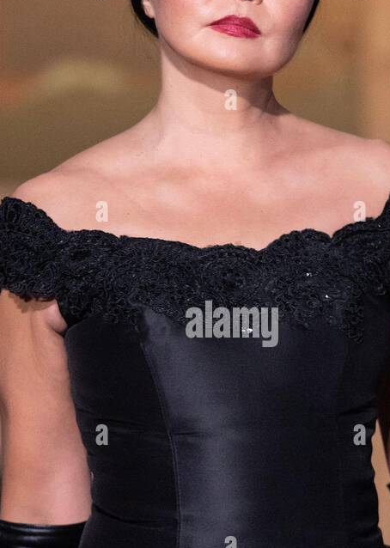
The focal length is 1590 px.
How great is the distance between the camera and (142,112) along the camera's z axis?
15.1ft

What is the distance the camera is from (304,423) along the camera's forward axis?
1.58 meters

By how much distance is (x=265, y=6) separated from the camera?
1642 millimetres

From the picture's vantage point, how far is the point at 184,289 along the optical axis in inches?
62.1

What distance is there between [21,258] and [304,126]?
0.35 metres

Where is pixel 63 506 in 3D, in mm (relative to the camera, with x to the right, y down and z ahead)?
(-144, 253, 1725)

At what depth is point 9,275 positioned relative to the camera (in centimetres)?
168

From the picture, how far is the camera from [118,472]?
5.35ft

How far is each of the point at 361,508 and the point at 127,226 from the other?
0.38 meters

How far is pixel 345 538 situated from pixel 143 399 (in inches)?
9.8

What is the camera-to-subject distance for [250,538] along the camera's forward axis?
5.15 ft

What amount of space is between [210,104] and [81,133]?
2.92 metres

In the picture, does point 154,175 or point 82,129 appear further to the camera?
point 82,129

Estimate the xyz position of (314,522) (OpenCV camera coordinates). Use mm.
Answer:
(120, 249, 1581)

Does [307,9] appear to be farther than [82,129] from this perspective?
No

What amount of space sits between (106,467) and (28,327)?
0.17 metres

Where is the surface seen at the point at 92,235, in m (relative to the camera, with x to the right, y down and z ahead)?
(-0.10, -0.04, 1.64)

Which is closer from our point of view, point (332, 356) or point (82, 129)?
point (332, 356)

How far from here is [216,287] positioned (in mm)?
1569

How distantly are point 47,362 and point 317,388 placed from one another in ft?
0.99

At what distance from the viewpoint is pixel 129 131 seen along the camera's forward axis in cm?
177
